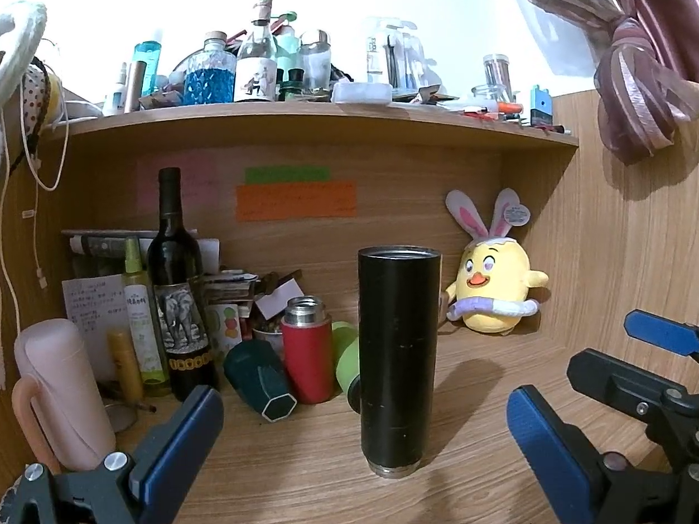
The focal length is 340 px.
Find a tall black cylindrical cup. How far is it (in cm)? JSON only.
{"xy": [398, 276], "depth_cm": 23.3}
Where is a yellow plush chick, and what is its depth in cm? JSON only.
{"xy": [494, 279], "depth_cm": 56.6}
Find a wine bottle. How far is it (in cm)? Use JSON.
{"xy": [175, 259], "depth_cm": 35.2}
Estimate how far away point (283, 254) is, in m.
0.58
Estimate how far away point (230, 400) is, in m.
0.41
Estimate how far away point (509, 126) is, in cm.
40.5
